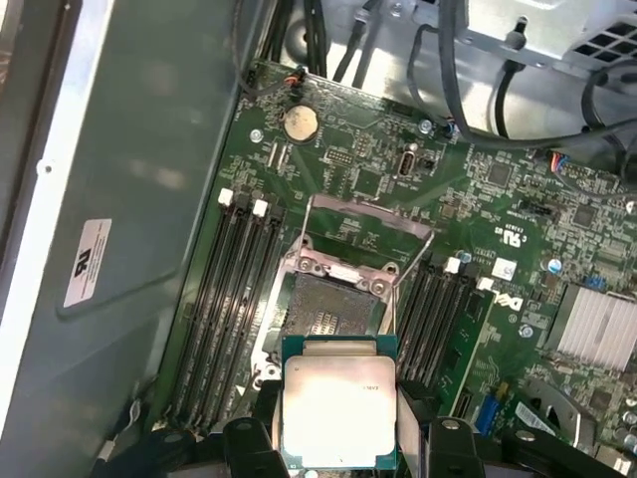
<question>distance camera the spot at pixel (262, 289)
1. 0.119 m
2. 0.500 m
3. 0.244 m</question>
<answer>3.</answer>
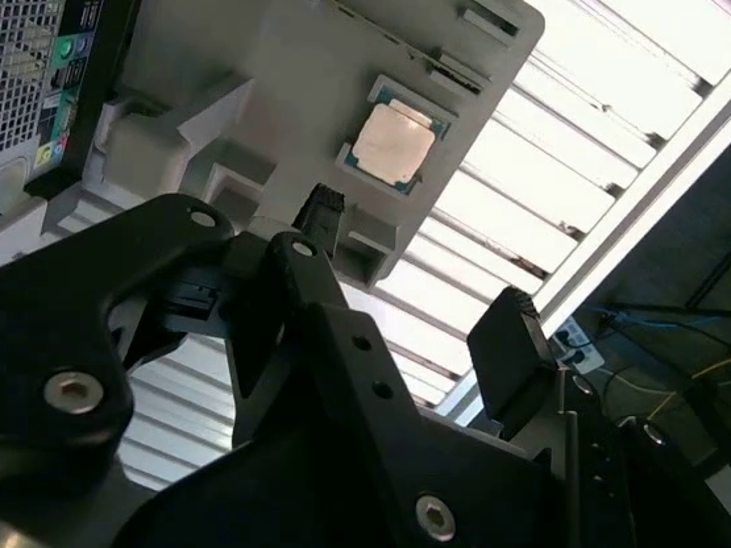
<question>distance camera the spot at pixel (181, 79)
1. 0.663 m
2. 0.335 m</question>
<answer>2.</answer>
